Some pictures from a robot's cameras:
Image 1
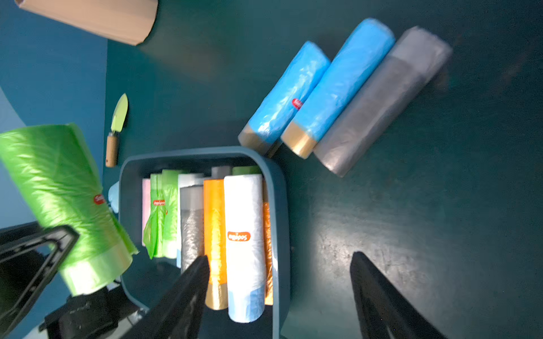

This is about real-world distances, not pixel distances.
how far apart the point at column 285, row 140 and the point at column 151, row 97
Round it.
39 centimetres
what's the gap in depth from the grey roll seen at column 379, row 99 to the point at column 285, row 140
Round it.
5 centimetres
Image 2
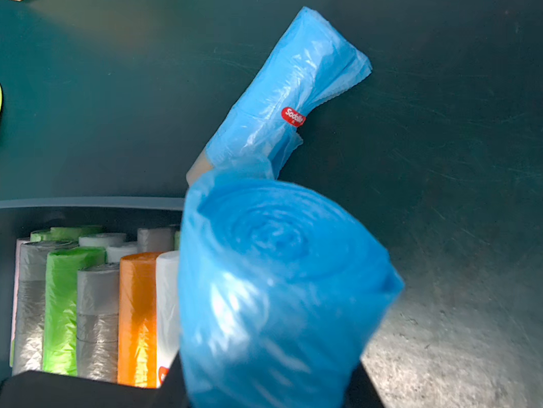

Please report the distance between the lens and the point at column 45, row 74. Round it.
43 centimetres
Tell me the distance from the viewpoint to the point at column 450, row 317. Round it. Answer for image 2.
23 centimetres
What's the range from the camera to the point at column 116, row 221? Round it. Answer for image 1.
19 centimetres
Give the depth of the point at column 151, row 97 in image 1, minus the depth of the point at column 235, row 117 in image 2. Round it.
21 centimetres
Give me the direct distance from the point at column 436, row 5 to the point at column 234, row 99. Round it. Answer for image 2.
16 centimetres
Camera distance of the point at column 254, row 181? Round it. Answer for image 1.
22 centimetres
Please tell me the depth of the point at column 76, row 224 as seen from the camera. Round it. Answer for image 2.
36 centimetres
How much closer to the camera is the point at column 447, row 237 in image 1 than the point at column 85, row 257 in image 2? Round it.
8 centimetres
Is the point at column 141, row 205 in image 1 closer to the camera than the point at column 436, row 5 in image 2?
No
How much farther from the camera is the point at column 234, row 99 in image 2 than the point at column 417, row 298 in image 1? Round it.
8 centimetres
